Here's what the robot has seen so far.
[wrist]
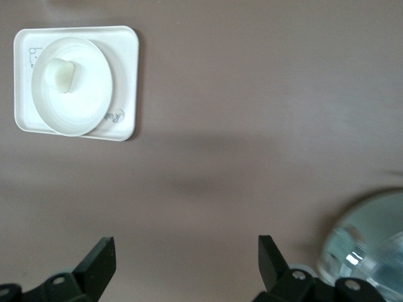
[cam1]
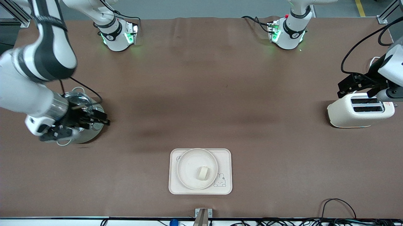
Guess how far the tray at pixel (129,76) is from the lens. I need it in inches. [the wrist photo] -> 18.5 in
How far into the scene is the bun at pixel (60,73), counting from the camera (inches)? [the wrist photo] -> 18.4 in
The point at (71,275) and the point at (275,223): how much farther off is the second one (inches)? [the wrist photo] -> 12.5 in
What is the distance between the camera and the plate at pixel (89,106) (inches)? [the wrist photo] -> 19.6 in
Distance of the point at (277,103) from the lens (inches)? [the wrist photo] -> 16.0 in
